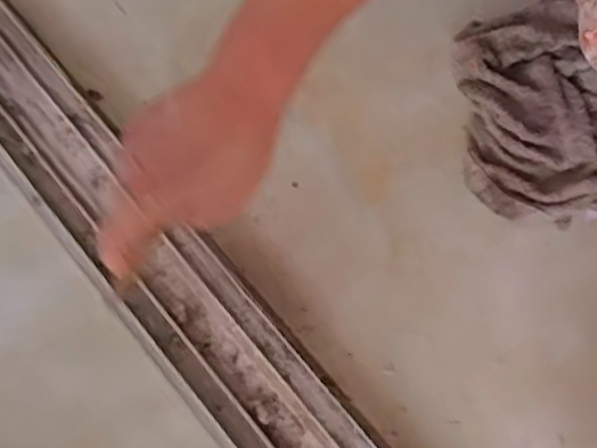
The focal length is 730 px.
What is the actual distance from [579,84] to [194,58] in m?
0.325

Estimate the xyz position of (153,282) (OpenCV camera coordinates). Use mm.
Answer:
(-102, 42, 580)

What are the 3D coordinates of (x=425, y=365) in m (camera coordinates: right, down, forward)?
(0.094, 0.104, 0.536)

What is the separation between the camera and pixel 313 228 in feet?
1.901

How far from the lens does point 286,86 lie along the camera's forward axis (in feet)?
1.386

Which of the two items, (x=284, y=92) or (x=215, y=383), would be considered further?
(x=215, y=383)

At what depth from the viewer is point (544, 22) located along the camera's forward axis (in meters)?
0.577

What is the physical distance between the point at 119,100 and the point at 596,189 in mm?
391

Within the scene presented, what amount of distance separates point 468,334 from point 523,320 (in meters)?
0.044

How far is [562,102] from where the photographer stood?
550 mm

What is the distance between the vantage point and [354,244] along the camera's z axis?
0.575 metres

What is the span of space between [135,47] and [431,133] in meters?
0.263

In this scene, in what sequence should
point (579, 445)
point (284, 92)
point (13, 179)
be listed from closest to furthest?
point (284, 92), point (579, 445), point (13, 179)

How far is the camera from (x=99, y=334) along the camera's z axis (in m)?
0.563

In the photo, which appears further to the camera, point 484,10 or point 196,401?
point 484,10

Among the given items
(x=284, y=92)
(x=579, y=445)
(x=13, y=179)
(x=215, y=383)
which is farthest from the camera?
(x=13, y=179)

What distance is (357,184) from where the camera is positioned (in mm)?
589

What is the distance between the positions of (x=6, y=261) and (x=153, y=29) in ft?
0.742

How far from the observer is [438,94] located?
0.606 m

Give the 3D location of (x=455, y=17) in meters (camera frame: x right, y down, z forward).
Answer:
(0.144, -0.190, 0.654)

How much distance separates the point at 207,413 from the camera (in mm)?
539

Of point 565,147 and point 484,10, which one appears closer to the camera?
point 565,147

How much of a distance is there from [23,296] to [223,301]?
13.8cm
